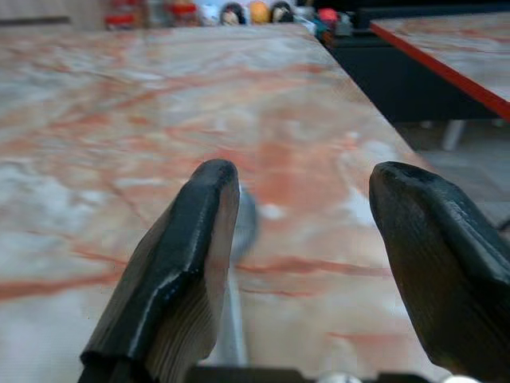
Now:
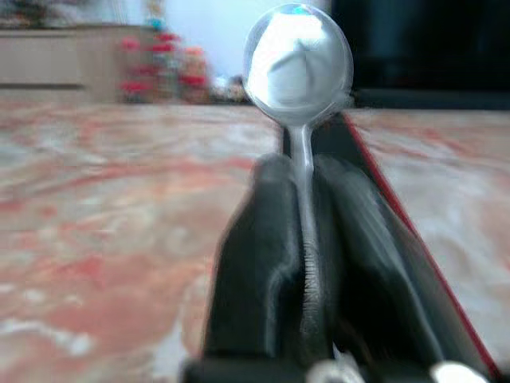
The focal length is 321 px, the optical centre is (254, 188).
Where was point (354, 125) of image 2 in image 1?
[391, 31]
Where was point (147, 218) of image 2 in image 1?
[249, 116]
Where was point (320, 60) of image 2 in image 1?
out of view
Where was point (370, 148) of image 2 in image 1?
[423, 48]
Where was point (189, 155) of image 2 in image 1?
[246, 66]
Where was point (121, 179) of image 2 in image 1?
[192, 89]
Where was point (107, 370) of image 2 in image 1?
[316, 225]
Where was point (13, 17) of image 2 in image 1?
out of view
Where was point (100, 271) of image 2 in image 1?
[240, 159]
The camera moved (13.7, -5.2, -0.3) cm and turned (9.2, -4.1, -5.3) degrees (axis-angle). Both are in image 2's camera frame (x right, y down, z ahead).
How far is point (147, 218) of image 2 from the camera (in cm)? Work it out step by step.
In image 1: (249, 116)
Lens distortion: small
Without the rotation = (249, 116) rotated by (-9.2, 4.1, 5.3) degrees = (276, 169)
Parallax in x = 276 - 147 = 129 px
Pixels from centre = 276 - 254 = 22 px
Depth = (focal length × move right - pixels from centre × move ahead) / parallax = (321 × 13.7 - 22 × (-0.3)) / 129 = (4397.7 - (-6.6)) / 129 = 4404.3 / 129 = 34.1 cm
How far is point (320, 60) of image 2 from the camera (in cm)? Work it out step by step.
In image 1: out of view, so can't triangulate
Estimated depth ≈ 12.1 cm
